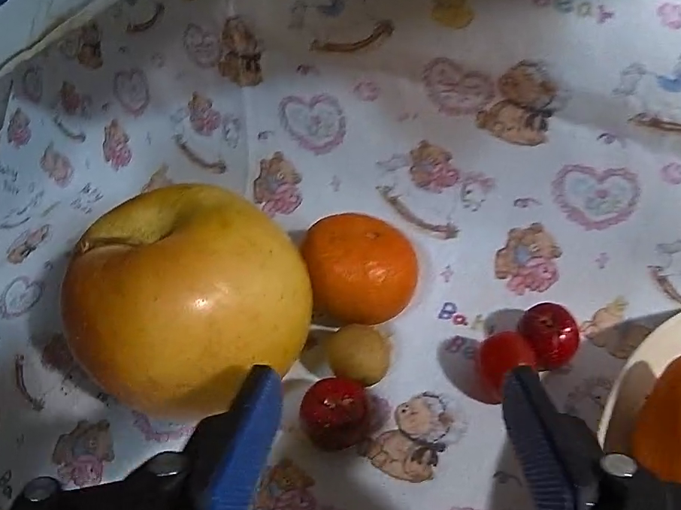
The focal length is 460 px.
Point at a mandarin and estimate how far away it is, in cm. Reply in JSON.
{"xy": [361, 261], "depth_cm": 17.2}
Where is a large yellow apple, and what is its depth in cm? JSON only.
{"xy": [186, 288], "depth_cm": 11.6}
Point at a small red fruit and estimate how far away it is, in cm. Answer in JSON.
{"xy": [549, 329], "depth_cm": 16.9}
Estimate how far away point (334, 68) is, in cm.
18.3
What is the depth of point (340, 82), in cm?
18.7
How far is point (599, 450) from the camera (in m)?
0.077
